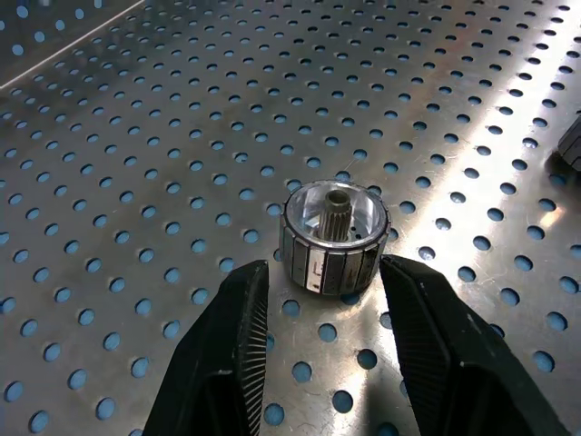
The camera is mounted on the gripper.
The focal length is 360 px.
From the viewpoint of this photo, the point at x=269, y=17 is 24.6cm away.
The z-distance from the camera to the point at x=423, y=421 is 7.5cm.
Of the point at x=389, y=43 and the point at x=531, y=295, the one sitting further away is the point at x=389, y=43.
The picture puts the point at x=310, y=88 at a depth of 19.9cm.
Measured from the camera, the point at x=72, y=282 is 13.9cm away.
Between the point at x=531, y=295 and the point at x=437, y=143, the distance is 7.9cm.
The distance from the camera to the point at x=437, y=143 is 16.9cm.
As the crow flies, the point at x=310, y=88 to the point at x=269, y=17 is 8.6cm.
